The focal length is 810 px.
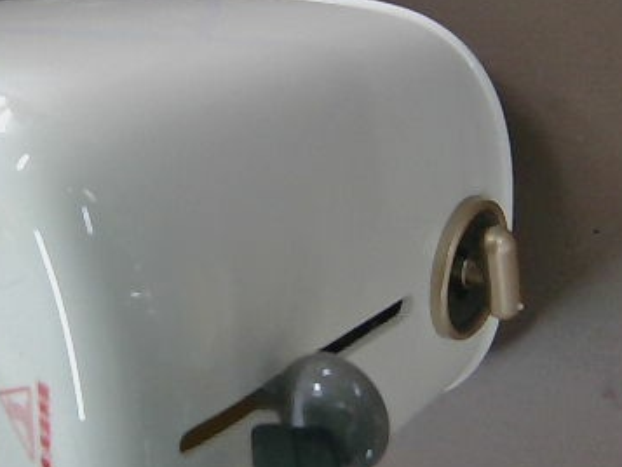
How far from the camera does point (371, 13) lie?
0.807 feet

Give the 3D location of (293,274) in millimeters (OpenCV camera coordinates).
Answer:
(-4, 9, 172)

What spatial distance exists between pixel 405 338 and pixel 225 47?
8.6cm

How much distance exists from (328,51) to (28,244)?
0.096 meters

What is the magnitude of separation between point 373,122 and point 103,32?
73mm

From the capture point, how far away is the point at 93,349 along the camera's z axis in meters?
0.144

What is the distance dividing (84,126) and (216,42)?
5.5 cm

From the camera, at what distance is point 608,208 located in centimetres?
24.4

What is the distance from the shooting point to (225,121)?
0.167 m

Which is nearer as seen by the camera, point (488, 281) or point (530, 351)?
point (488, 281)

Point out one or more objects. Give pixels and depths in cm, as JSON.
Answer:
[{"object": "grey lever knob", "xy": [328, 403], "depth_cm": 16.4}, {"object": "beige dial", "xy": [481, 272], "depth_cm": 22.5}]

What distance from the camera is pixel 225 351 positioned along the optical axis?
0.520ft

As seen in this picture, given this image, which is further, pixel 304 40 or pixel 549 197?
pixel 549 197

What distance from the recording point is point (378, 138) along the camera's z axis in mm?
198

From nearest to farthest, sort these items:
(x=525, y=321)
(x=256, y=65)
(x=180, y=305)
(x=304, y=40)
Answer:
(x=180, y=305)
(x=256, y=65)
(x=304, y=40)
(x=525, y=321)

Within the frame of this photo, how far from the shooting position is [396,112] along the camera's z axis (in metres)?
0.206

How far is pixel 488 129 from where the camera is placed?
0.771 ft

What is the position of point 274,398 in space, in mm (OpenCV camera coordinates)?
(-8, 34, 171)
